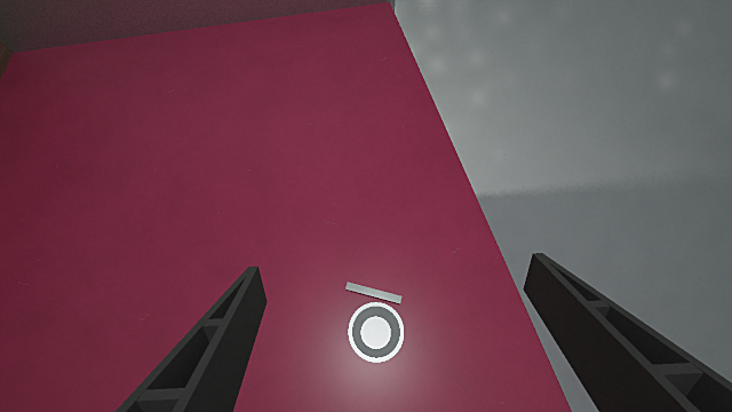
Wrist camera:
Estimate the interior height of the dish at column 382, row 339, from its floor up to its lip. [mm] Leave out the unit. 13
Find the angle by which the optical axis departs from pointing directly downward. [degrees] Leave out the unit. 28
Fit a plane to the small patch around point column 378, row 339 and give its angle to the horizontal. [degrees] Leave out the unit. 0
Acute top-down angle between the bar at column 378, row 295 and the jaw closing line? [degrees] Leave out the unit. 17
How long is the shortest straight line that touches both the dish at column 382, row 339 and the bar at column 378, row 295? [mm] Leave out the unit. 9
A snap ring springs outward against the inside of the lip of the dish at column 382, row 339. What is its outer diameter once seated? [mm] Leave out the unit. 49
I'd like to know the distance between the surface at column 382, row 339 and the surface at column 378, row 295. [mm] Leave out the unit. 44
